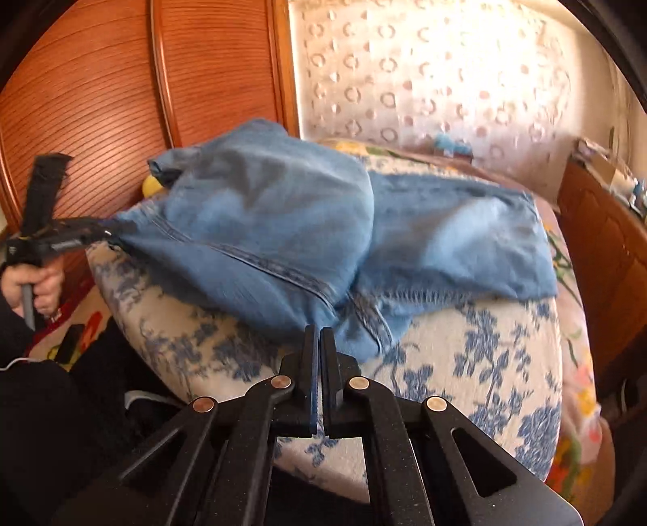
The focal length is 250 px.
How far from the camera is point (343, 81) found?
5.584 feet

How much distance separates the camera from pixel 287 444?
119 millimetres

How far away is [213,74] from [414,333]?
3.963ft

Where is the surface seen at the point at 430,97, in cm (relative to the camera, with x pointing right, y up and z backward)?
(88.8, 132.8, -146.1)

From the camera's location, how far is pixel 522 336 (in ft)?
0.488

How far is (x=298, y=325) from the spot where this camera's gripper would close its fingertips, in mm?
27

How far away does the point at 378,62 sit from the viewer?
57.15 inches

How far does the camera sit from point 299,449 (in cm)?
11.6

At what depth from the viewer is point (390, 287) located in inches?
7.03

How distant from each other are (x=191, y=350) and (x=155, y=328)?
50mm

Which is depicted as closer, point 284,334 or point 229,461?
point 229,461

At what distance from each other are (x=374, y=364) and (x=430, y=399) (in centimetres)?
9.1

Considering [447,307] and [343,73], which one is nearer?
[447,307]

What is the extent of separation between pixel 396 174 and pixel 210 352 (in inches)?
14.04

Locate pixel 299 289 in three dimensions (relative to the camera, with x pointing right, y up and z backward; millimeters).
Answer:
(-12, -14, -166)

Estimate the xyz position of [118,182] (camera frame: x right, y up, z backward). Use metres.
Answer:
(-0.729, 0.315, -0.665)

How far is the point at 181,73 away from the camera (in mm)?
654

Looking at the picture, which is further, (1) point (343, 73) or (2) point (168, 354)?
(1) point (343, 73)

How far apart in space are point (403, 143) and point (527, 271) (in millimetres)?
2018

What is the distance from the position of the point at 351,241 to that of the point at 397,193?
15.2 cm

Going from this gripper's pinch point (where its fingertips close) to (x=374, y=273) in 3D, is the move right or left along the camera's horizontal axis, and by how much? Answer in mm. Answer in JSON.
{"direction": "right", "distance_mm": 44}

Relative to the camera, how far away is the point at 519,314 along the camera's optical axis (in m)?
0.164

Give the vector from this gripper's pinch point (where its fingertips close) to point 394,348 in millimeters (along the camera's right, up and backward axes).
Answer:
(53, -19, -32)

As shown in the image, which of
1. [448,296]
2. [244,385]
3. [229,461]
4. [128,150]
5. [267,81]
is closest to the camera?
[229,461]

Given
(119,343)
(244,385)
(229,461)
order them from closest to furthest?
(229,461) → (244,385) → (119,343)

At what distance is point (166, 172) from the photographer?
1.284ft

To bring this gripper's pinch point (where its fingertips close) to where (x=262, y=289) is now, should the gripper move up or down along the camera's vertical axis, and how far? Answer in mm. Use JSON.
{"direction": "up", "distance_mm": 22}
